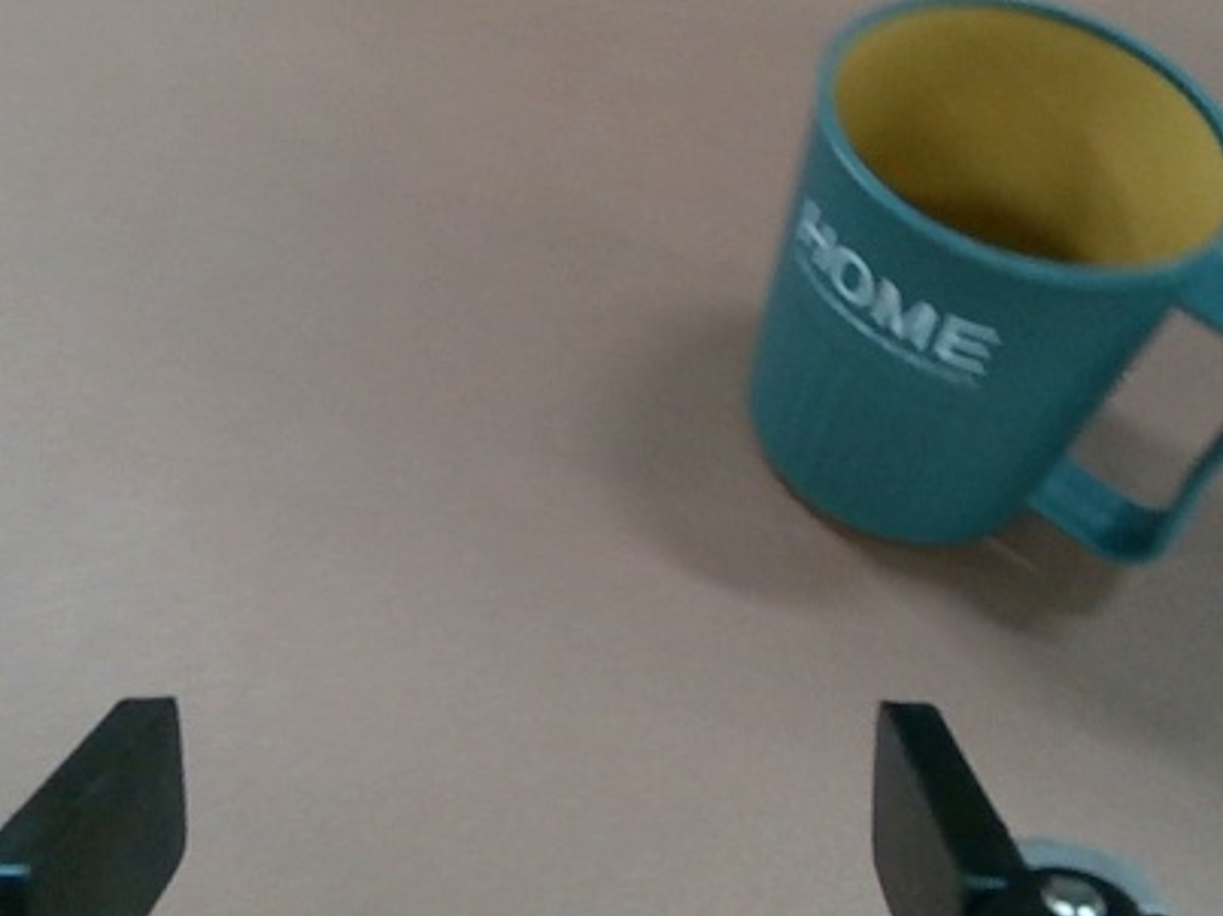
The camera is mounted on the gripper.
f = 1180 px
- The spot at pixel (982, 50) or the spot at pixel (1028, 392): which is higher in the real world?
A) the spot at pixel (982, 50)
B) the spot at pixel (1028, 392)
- A)
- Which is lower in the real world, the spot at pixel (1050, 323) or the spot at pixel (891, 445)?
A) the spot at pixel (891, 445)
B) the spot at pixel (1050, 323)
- A)
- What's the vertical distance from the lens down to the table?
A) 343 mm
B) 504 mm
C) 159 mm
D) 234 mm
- D)
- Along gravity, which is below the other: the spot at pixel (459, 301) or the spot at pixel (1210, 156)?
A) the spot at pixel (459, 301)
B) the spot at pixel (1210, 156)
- A)
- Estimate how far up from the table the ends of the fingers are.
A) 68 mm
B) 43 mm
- A)
